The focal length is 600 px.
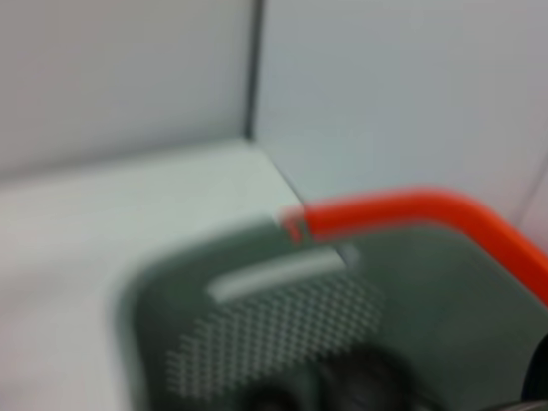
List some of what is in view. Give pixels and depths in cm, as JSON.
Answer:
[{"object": "storage bin", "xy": [282, 347], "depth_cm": 45.9}]

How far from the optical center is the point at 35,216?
65.6 cm

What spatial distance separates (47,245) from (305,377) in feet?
0.99

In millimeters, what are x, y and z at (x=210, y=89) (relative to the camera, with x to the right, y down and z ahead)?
(-72, -132, 692)

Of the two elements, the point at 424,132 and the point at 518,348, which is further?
the point at 424,132

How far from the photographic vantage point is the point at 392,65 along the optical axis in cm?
51.1

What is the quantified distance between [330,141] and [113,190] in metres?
0.26

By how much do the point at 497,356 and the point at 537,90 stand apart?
7.51 inches

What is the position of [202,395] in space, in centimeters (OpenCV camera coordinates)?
(-5.5, 14.6, 46.2)

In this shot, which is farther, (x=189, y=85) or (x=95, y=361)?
(x=189, y=85)

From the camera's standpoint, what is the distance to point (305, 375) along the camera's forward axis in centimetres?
50.4

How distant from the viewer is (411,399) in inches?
18.21

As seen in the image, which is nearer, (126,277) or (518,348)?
(518,348)

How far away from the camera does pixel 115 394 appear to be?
493 millimetres

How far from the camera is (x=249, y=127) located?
77.5 cm

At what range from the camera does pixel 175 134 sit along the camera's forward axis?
70.6 cm

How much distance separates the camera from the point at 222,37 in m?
0.65

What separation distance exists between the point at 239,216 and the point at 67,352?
236mm
